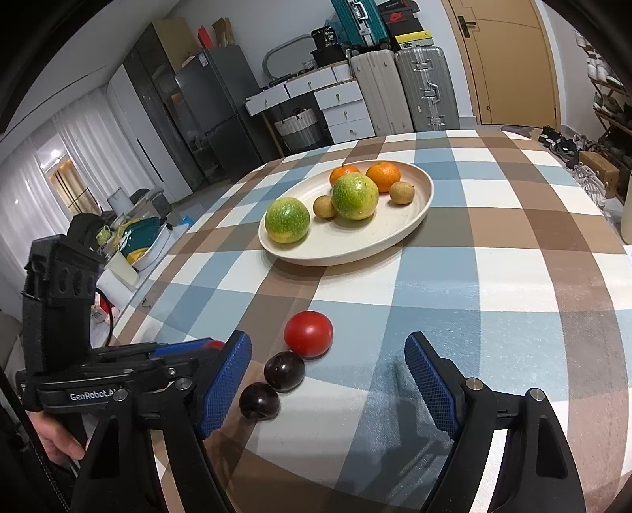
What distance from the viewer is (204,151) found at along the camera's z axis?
7.334 ft

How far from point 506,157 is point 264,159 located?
7.203ft

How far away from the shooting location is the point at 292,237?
24.2cm

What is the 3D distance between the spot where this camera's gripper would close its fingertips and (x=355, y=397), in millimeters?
42

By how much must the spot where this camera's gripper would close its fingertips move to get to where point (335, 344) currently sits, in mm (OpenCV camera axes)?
(5, 13, 35)

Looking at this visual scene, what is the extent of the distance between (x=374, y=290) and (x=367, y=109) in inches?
70.14

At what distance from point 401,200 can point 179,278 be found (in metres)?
0.32

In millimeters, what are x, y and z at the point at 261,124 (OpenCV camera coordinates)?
(-623, -1412, 1917)

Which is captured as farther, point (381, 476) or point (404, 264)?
point (404, 264)

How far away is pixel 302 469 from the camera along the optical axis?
4.24 inches

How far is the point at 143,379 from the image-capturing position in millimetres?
100

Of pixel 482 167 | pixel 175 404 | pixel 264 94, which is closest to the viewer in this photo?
pixel 175 404

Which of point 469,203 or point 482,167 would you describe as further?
point 482,167

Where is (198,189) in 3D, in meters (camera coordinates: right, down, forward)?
(-1.677, -1.095, 2.694)

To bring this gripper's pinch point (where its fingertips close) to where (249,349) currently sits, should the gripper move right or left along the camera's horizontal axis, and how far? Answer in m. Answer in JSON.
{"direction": "left", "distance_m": 0.042}

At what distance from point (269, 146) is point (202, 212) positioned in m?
0.95

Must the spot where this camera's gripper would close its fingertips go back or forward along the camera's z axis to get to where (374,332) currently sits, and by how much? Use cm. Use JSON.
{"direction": "forward", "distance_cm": 3.1}

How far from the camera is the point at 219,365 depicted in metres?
0.09

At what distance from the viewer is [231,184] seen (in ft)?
7.81

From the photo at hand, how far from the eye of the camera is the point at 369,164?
307 mm

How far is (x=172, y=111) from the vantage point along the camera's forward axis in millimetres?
1830

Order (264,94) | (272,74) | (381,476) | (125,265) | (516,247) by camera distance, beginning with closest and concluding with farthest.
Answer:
1. (381,476)
2. (516,247)
3. (125,265)
4. (264,94)
5. (272,74)

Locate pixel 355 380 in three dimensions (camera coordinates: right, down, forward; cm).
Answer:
(1.8, 6.7, 14.1)

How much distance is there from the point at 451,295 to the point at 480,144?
34.0 centimetres

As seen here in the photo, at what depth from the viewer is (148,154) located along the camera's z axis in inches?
92.47

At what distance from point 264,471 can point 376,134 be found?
6.405 feet

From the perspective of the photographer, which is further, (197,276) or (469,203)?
(197,276)
